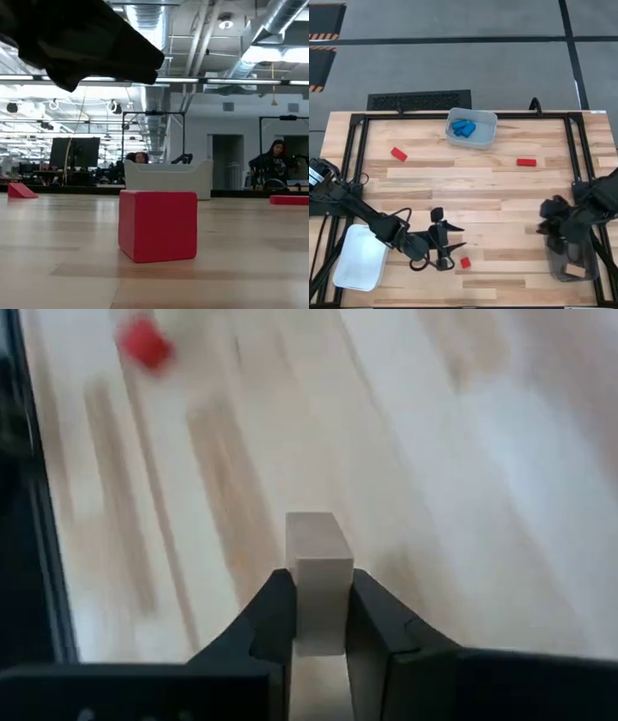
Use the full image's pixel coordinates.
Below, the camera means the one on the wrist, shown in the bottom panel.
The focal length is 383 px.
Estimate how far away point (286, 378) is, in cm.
26.8
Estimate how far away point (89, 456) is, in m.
0.322
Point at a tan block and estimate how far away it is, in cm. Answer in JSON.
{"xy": [317, 573], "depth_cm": 9.0}
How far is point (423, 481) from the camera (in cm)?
22.6
